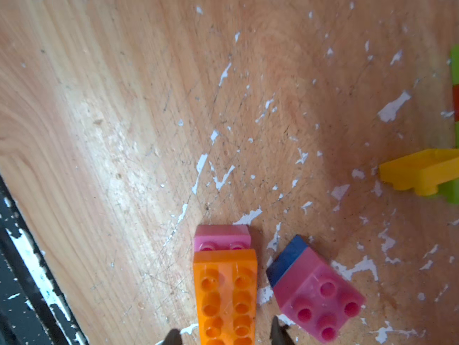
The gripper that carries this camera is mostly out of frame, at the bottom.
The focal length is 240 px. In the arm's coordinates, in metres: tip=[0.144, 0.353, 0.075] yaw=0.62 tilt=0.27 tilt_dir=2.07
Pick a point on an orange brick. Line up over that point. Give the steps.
Orange brick: at (225, 270)
Going straight down, the gripper lands at: (227, 307)
Gap right in the picture ~ -0.001 m
Gap up in the picture ~ 0.018 m
Picture right, in the arm's axes = (cos(yaw), sin(yaw)) = (cos(0.62), sin(0.62)) = (0.814, 0.581)
Picture up, in the arm's axes = (-sin(yaw), cos(yaw)) = (-0.581, 0.814)
Move = gap right * picture right + gap up * picture up = -0.001 * (0.814, 0.581) + 0.018 * (-0.581, 0.814) = (-0.011, 0.014) m
New position = tip + move = (0.144, 0.353) + (-0.011, 0.014) = (0.133, 0.367) m
Length of the move = sqrt((-0.011)**2 + 0.014**2) = 0.018 m
Lined up already (within 0.02 m)? 0.018 < 0.02, so yes
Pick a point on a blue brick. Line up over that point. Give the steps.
Blue brick: at (296, 247)
Going straight down, the gripper lands at: (227, 307)
Gap right in the picture ~ 0.041 m
Gap up in the picture ~ 0.018 m
Picture right, in the arm's axes = (cos(yaw), sin(yaw)) = (cos(0.62), sin(0.62)) = (0.814, 0.581)
Picture up, in the arm's axes = (-sin(yaw), cos(yaw)) = (-0.581, 0.814)
Move = gap right * picture right + gap up * picture up = 0.041 * (0.814, 0.581) + 0.018 * (-0.581, 0.814) = (0.023, 0.038) m
New position = tip + move = (0.144, 0.353) + (0.023, 0.038) = (0.167, 0.391) m
Length of the move = sqrt(0.023**2 + 0.038**2) = 0.044 m
Lined up already (within 0.02 m)? 0.044 >= 0.02, so no
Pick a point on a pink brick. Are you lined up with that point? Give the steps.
Pink brick: at (320, 301)
Going straight down, the gripper lands at: (227, 307)
Gap right in the picture ~ 0.046 m
Gap up in the picture ~ 0.002 m
Picture right, in the arm's axes = (cos(yaw), sin(yaw)) = (cos(0.62), sin(0.62)) = (0.814, 0.581)
Picture up, in the arm's axes = (-sin(yaw), cos(yaw)) = (-0.581, 0.814)
Move = gap right * picture right + gap up * picture up = 0.046 * (0.814, 0.581) + 0.002 * (-0.581, 0.814) = (0.036, 0.028) m
New position = tip + move = (0.144, 0.353) + (0.036, 0.028) = (0.180, 0.381) m
Length of the move = sqrt(0.036**2 + 0.028**2) = 0.046 m
Lined up (within 0.02 m)? 0.046 >= 0.02, so no
